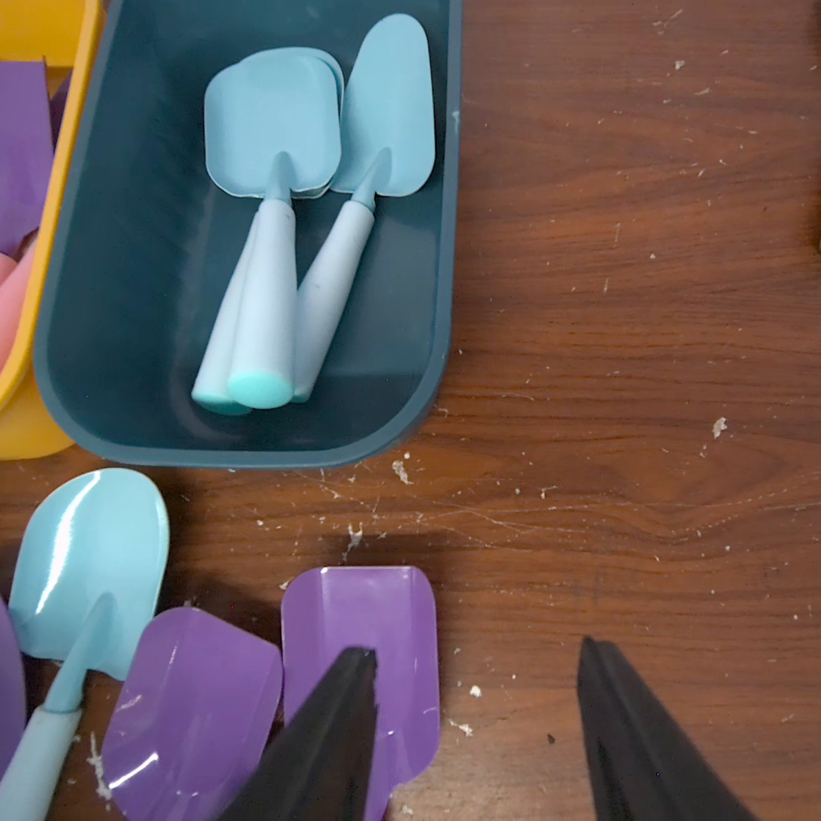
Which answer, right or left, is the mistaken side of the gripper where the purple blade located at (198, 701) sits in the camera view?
right
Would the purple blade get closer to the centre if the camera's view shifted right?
no
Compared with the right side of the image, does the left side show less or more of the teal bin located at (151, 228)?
more
